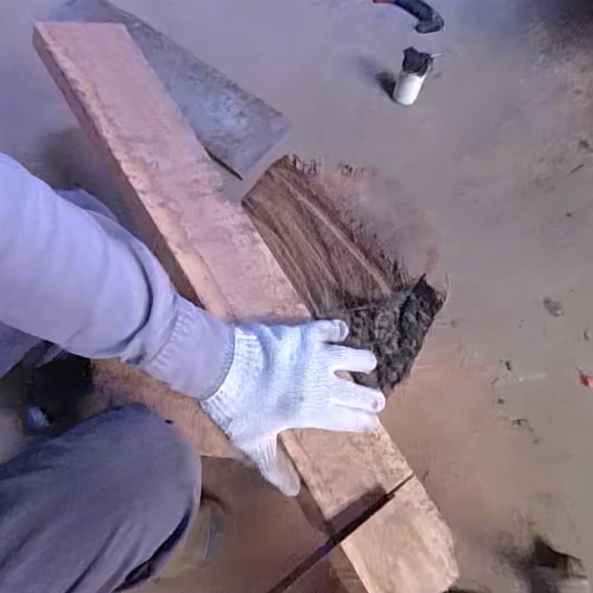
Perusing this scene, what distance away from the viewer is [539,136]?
1.001 m

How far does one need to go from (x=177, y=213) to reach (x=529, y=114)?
872 mm

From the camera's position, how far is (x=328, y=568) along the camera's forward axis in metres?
0.687

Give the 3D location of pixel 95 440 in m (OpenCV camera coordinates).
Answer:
(-0.141, 0.099, 0.307)

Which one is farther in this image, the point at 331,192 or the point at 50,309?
the point at 331,192

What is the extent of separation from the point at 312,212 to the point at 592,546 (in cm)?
68.5

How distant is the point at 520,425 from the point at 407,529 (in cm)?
46.1

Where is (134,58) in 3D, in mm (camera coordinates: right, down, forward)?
(-218, -318, 588)

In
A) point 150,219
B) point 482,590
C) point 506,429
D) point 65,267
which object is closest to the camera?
point 65,267

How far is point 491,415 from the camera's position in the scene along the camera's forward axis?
796 millimetres

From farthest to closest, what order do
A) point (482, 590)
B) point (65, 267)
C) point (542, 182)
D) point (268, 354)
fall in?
point (542, 182) > point (482, 590) > point (268, 354) > point (65, 267)

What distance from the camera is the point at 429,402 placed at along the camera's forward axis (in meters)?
0.803

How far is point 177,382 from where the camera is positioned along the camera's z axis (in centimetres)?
37.5

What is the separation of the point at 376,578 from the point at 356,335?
0.223 metres

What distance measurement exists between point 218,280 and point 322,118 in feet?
2.625

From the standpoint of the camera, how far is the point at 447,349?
825 millimetres

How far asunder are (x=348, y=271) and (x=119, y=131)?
1.029 ft

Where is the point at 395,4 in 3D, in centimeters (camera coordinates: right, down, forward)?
(23.9, -72.6, 113.9)

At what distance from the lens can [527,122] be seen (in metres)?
1.007

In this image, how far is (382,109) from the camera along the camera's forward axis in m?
1.066

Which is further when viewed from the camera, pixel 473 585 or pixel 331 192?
pixel 473 585

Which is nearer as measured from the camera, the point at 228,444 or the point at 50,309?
the point at 50,309

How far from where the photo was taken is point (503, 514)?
74.5 centimetres
